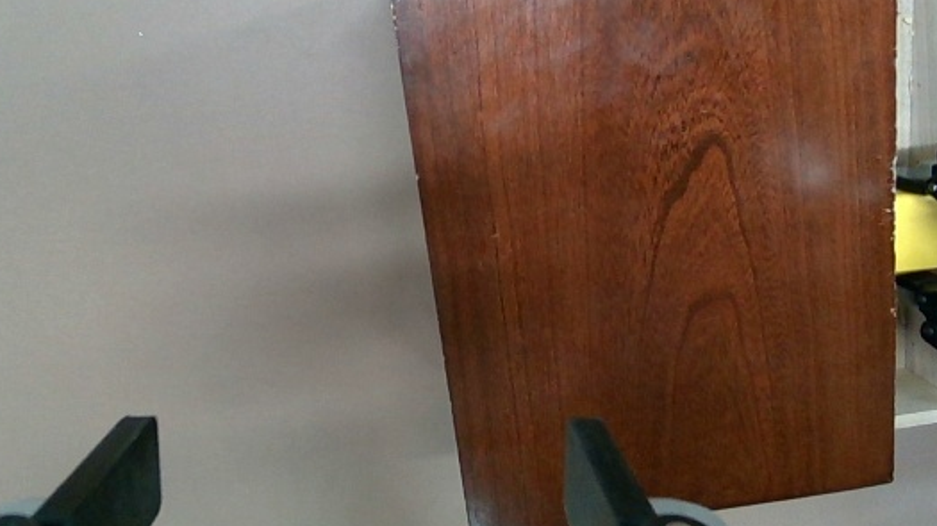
* **distance from camera to the yellow block:** 17.0 in.
* **the yellow block side relative to gripper (left/right):** Right.
